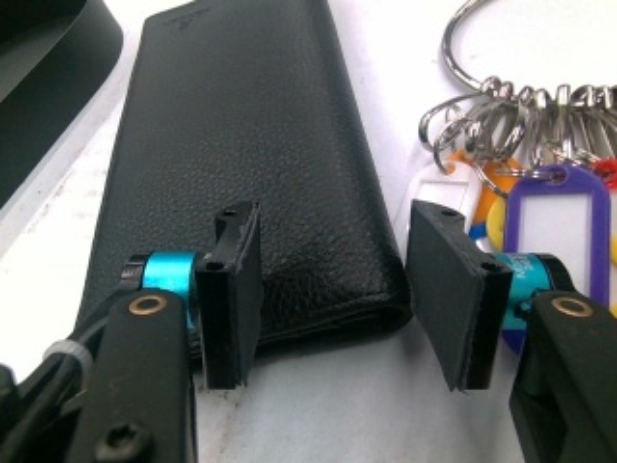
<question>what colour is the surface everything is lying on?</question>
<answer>white</answer>
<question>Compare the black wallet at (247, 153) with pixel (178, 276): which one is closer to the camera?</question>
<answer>pixel (178, 276)</answer>
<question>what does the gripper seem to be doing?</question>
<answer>picking up a wallet</answer>
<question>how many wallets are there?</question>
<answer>just one</answer>
